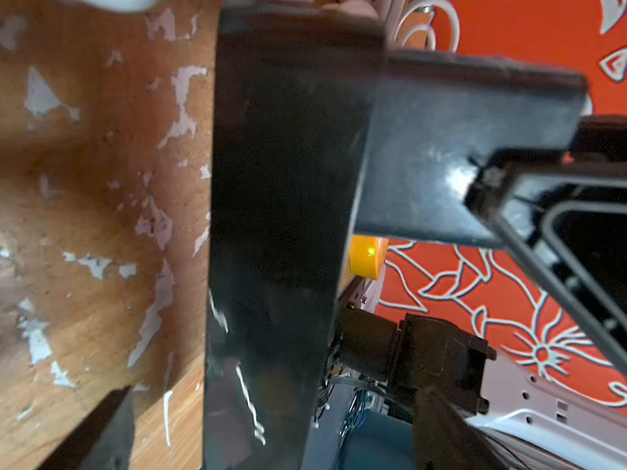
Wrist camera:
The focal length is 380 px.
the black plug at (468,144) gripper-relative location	Right 48 mm, up 56 mm and forward 25 mm
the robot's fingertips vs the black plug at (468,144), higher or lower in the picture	Lower
